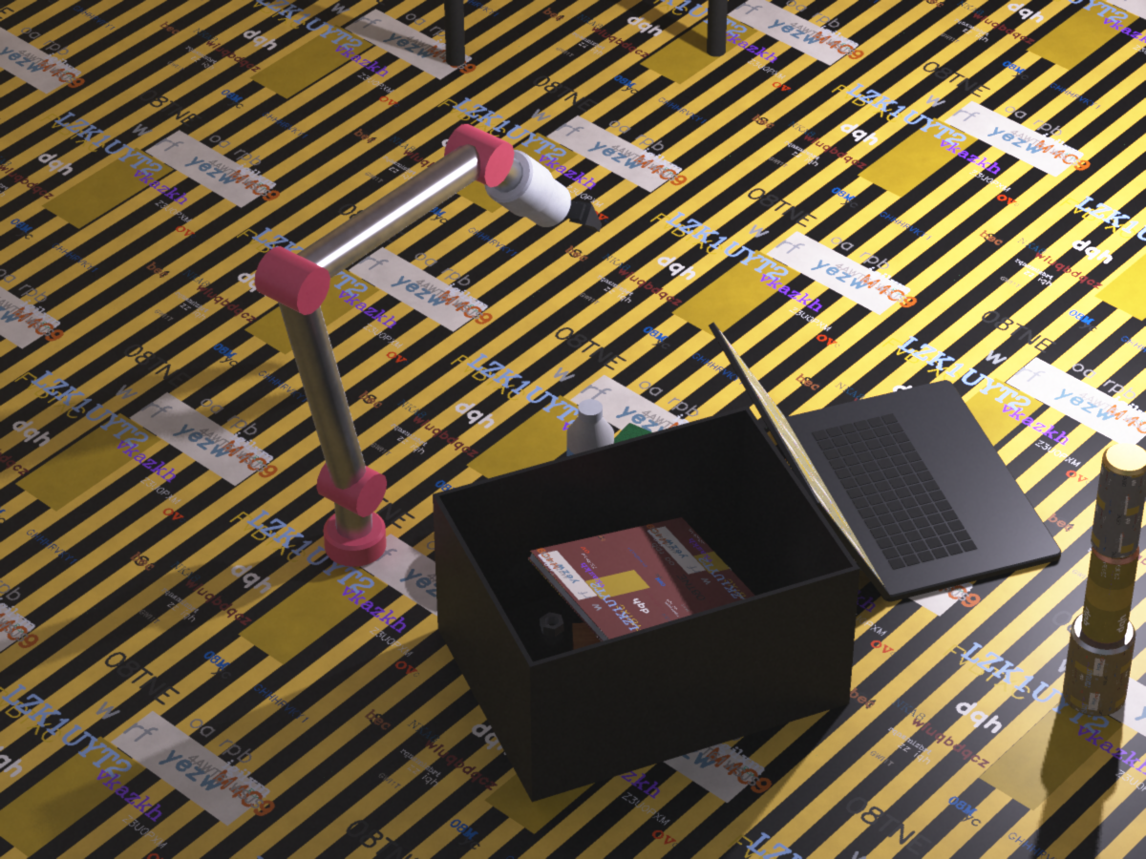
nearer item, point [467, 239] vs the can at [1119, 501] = The can at [1119, 501]
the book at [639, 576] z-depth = 390cm
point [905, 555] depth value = 409cm
